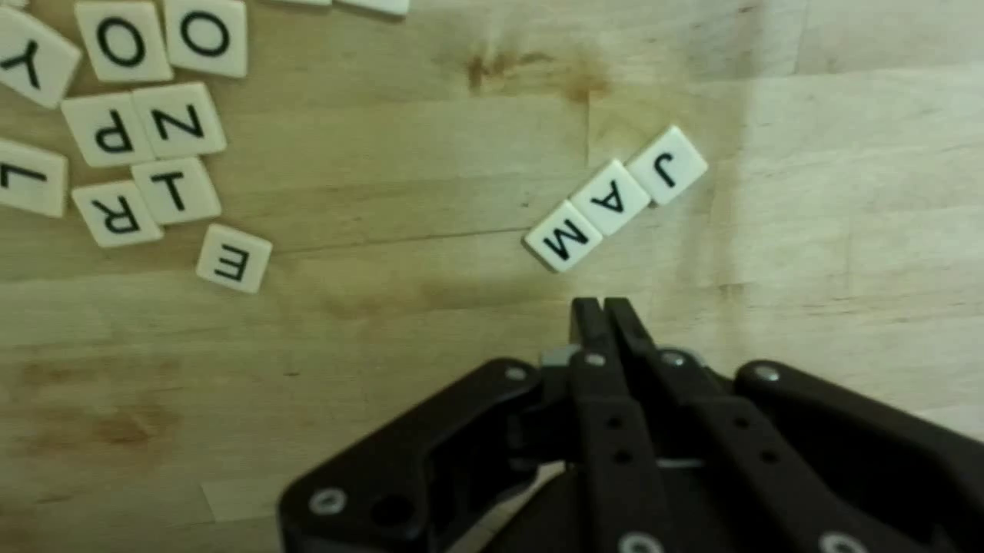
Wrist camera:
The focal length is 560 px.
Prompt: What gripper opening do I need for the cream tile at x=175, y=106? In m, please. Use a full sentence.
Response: From the image, the width of the cream tile at x=175, y=106 is estimated at 0.020 m.

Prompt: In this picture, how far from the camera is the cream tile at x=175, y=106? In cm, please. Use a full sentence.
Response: From the lens, the cream tile at x=175, y=106 is about 15.0 cm away.

